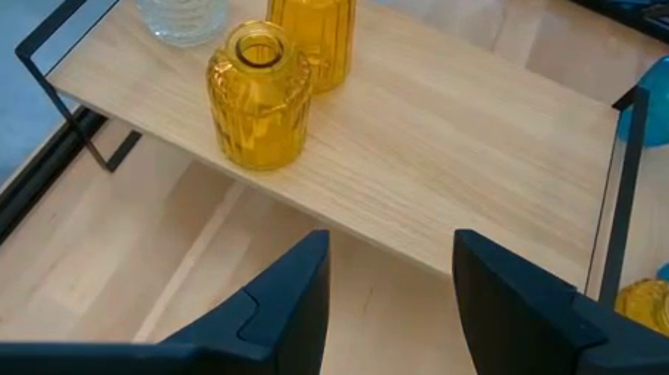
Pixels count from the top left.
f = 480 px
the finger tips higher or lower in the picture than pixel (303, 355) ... higher
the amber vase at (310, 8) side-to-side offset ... 3.3 centimetres to the left
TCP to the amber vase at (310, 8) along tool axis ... 20.6 centimetres
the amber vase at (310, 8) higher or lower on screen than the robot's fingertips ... higher
